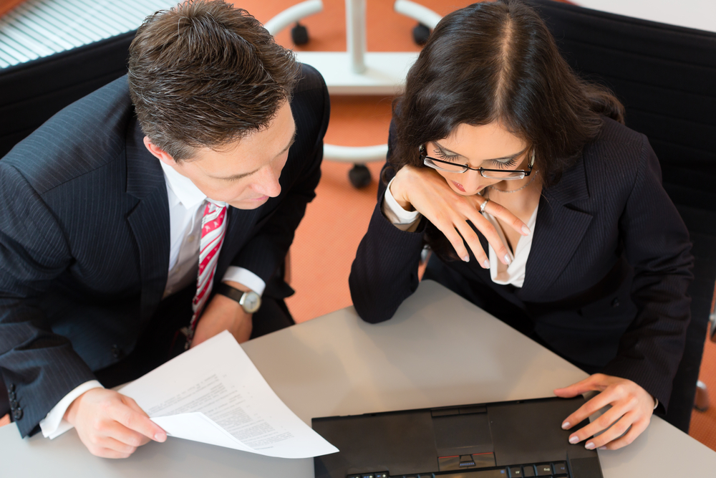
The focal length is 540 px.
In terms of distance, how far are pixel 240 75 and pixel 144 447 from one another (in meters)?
0.66

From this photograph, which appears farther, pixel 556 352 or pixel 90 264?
pixel 556 352

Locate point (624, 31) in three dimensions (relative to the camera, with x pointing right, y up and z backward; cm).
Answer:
(62, 48, -126)

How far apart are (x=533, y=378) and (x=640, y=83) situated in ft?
2.59

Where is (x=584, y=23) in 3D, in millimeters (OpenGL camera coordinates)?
(536, 510, -1284)

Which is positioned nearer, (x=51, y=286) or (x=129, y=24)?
(x=51, y=286)

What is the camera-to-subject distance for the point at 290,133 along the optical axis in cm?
102

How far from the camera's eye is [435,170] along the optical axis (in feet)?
3.83

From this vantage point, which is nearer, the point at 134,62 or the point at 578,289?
the point at 134,62

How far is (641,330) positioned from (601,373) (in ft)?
0.52

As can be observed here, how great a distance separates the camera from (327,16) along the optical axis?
3.20m

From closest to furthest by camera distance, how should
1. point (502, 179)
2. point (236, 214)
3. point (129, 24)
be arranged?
point (502, 179) < point (236, 214) < point (129, 24)

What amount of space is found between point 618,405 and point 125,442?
85cm

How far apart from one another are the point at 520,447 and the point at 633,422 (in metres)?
0.21

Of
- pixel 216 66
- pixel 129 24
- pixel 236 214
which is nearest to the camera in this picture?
pixel 216 66

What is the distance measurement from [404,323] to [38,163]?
2.54 ft

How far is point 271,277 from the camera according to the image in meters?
1.48

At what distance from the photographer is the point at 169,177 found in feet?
3.72

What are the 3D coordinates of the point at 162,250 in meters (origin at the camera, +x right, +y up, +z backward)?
(-0.43, -0.03, -1.20)

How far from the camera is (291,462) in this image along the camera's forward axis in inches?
36.4

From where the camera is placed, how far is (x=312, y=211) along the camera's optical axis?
2445 millimetres

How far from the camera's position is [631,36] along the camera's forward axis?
4.12 feet

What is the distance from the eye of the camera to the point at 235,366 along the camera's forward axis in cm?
102
